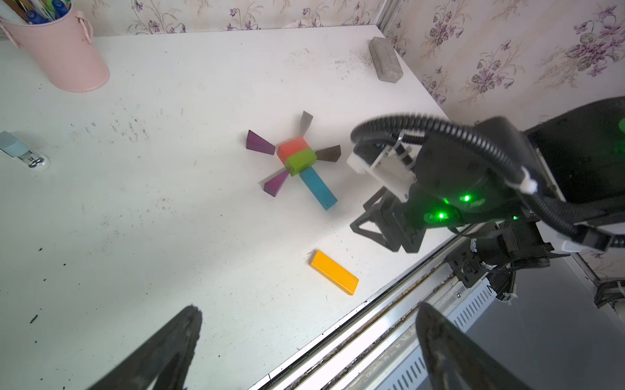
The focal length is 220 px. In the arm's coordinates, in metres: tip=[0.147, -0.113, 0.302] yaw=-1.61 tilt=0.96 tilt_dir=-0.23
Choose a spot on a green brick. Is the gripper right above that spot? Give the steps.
Green brick: at (300, 161)
Where the gripper would land: (260, 312)
Offset right in the image ≈ 0.053 m
Offset up in the image ≈ 0.257 m
Image right, in the arm's axes = (cos(yaw), sin(yaw)) = (cos(-1.61), sin(-1.61)) = (-0.039, -0.999)
Image up, in the arm's axes = (-sin(yaw), cos(yaw)) = (0.999, -0.039)
Move = offset right × image right + offset up × image up = 0.053 × (-0.039, -0.999) + 0.257 × (0.999, -0.039) = (0.255, -0.063) m
Goal = tip + move = (0.147, -0.113) + (0.255, -0.063) = (0.402, -0.176) m
Length of the move = √(0.255² + (-0.063)²) = 0.263 m
Lined up (within 0.02 m)? 0.263 ≥ 0.02, so no
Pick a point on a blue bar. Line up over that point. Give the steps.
Blue bar: at (315, 184)
Where the gripper would land: (260, 312)
Offset right in the image ≈ 0.092 m
Offset up in the image ≈ 0.225 m
Image right, in the arm's axes = (cos(yaw), sin(yaw)) = (cos(-1.61), sin(-1.61)) = (-0.039, -0.999)
Image up, in the arm's axes = (-sin(yaw), cos(yaw)) = (0.999, -0.039)
Move = offset right × image right + offset up × image up = 0.092 × (-0.039, -0.999) + 0.225 × (0.999, -0.039) = (0.221, -0.101) m
Goal = tip + move = (0.147, -0.113) + (0.221, -0.101) = (0.368, -0.214) m
Length of the move = √(0.221² + (-0.101)²) = 0.243 m
Already lined up (within 0.02 m)? 0.243 ≥ 0.02, so no
